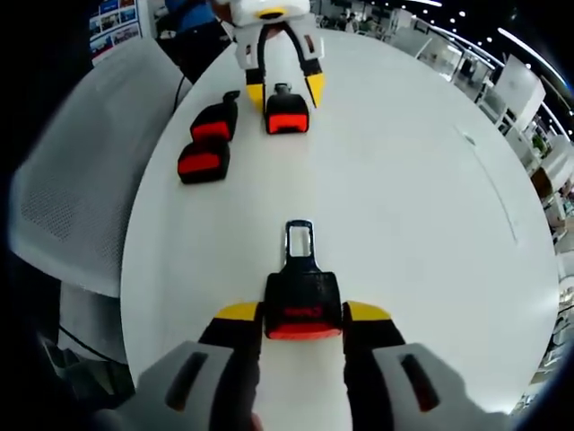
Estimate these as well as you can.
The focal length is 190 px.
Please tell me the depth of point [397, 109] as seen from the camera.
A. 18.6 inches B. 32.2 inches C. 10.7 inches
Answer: C
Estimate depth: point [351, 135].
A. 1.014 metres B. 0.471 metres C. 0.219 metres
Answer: C
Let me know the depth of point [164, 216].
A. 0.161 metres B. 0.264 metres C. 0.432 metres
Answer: A
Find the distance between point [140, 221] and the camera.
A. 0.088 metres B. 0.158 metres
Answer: B
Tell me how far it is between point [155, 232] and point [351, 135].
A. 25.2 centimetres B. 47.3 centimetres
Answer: A
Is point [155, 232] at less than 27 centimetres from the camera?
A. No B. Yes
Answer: B
